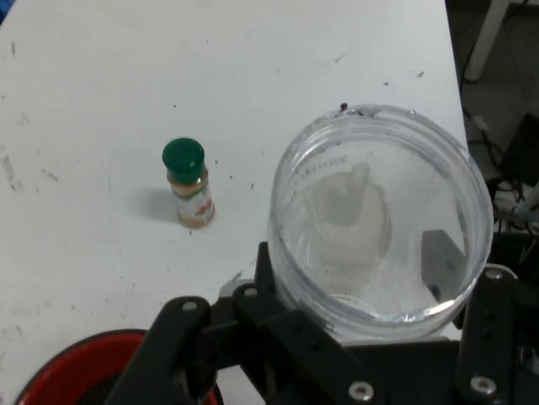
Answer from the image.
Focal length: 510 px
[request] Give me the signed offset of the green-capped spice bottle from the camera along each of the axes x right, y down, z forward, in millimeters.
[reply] (-74, -43, 436)
